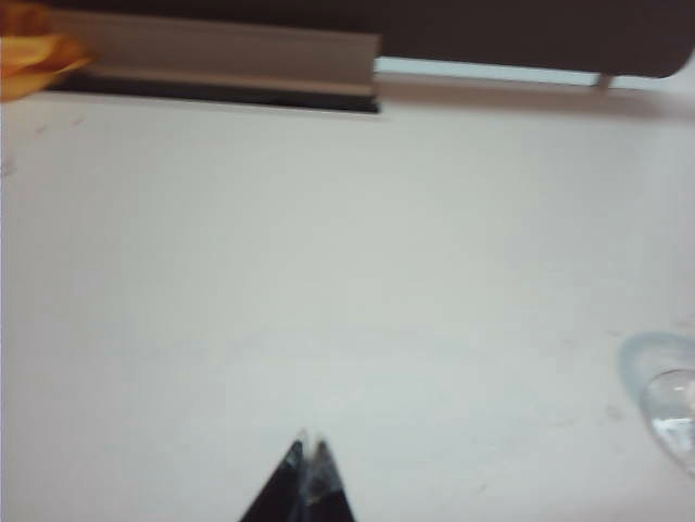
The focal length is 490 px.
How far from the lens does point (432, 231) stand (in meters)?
0.367

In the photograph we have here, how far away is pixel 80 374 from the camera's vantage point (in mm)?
242

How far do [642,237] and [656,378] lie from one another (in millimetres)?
154

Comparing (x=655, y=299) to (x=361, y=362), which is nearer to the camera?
(x=361, y=362)

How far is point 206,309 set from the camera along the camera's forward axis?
28.3 centimetres

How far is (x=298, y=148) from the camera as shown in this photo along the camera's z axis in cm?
45.2

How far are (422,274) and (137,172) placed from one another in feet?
0.797

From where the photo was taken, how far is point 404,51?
2.022 feet

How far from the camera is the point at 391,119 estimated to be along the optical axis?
0.525m

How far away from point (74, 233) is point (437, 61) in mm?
477

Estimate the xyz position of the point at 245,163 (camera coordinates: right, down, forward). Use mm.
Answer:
(-95, -84, 422)

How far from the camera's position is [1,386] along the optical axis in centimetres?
23.3

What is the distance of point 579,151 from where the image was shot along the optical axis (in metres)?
0.501

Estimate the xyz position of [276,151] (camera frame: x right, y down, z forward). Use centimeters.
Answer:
(-7.2, -10.0, 44.5)

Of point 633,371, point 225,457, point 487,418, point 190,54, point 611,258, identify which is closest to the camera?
point 225,457

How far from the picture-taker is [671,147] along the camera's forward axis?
1.746 ft

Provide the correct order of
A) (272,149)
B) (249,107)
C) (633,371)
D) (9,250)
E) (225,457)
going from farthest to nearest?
(249,107) > (272,149) > (9,250) > (633,371) > (225,457)

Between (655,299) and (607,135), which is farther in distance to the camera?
(607,135)

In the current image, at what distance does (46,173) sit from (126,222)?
0.098 meters

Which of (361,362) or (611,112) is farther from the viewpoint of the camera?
(611,112)

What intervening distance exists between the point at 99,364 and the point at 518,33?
59.0cm

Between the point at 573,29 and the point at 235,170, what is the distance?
0.467 metres

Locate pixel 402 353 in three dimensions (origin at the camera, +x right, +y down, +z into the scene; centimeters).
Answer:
(2.5, 5.0, 27.0)
